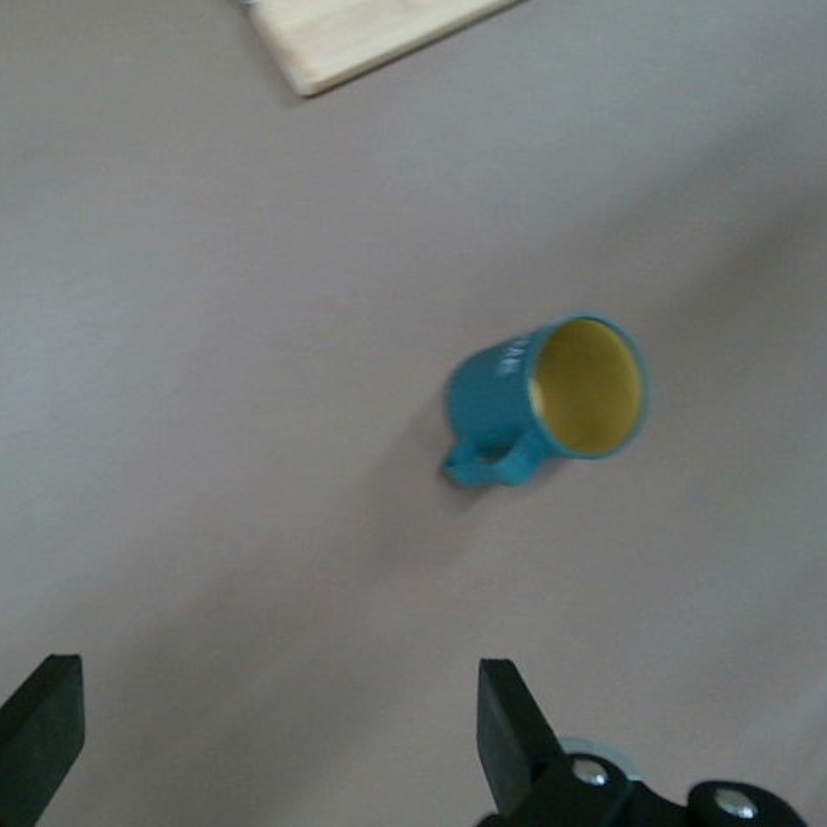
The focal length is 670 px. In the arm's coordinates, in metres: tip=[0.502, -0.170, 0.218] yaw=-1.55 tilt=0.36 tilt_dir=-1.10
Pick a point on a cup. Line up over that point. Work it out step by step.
Cup: at (552, 398)
Where the gripper would land: (179, 558)
Error right in the image ≈ 0.230 m
Error up in the image ≈ 0.089 m
Image right, in the arm's axes = (cos(yaw), sin(yaw)) = (cos(-1.55), sin(-1.55)) = (0.021, -1.000)
Image up, in the arm's axes = (-sin(yaw), cos(yaw)) = (1.000, 0.021)
Move = error right × image right + error up × image up = 0.230 × (0.021, -1.000) + 0.089 × (1.000, 0.021) = (0.094, -0.228) m
New position = tip + move = (0.502, -0.170) + (0.094, -0.228) = (0.596, -0.398) m
Distance to move = √(0.094² + (-0.228)²) = 0.247 m
Lined up already (within 0.02 m)? 0.247 ≥ 0.02, so no
